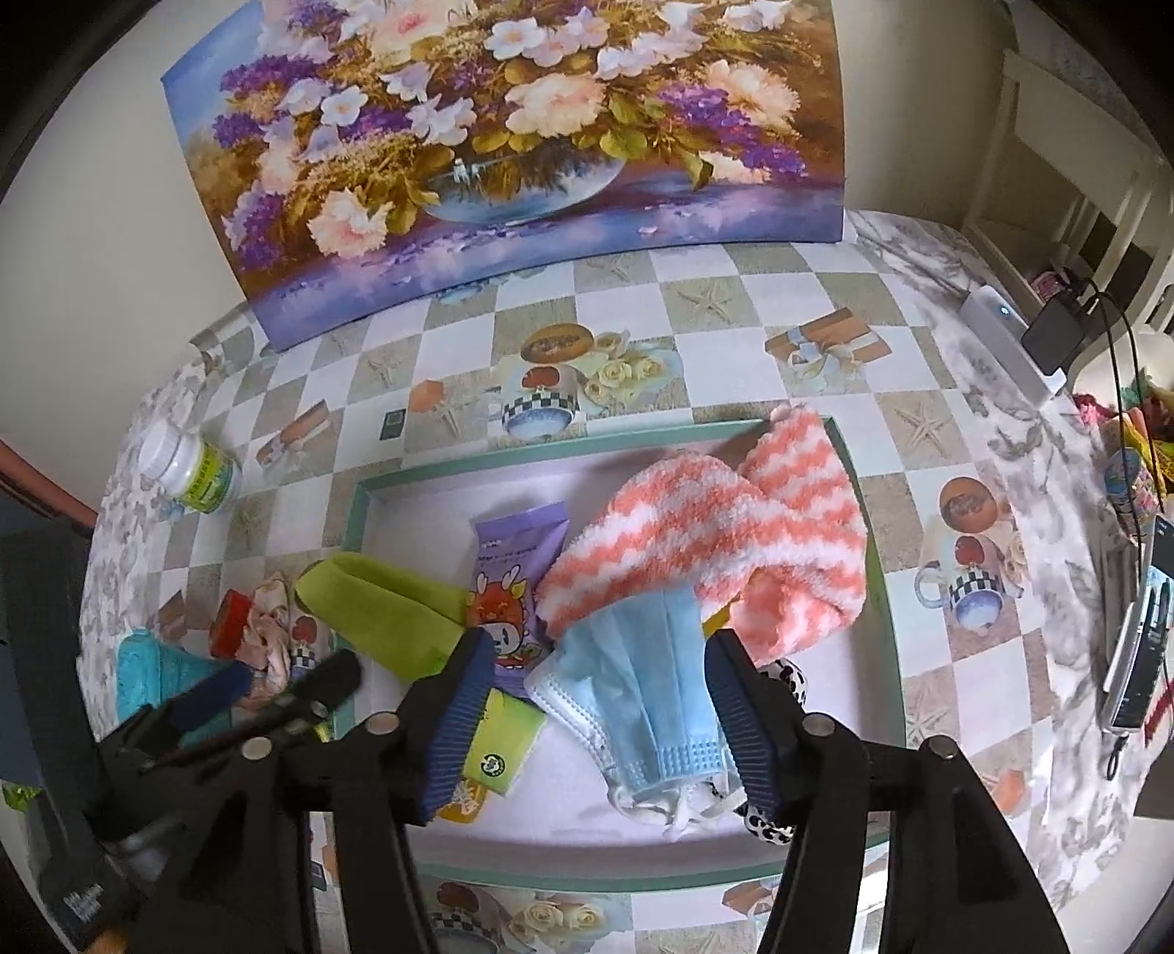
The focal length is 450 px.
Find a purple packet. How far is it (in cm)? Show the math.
Position in the image: (519, 548)
Edges: (500, 688), (523, 511)
Apparent size = sqrt((523 - 500)^2 + (688 - 511)^2) = 178 px
Physical size: about 9.1 cm
Depth = focal length * physical size / apparent size = 450 * 9.1 / 178 = 23.0 cm
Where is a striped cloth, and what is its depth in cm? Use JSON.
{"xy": [772, 534], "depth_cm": 16.1}
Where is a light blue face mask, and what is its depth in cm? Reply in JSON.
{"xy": [621, 680], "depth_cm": 15.8}
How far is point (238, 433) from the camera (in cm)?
35.5
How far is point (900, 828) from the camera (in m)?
0.052
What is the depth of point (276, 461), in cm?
32.6
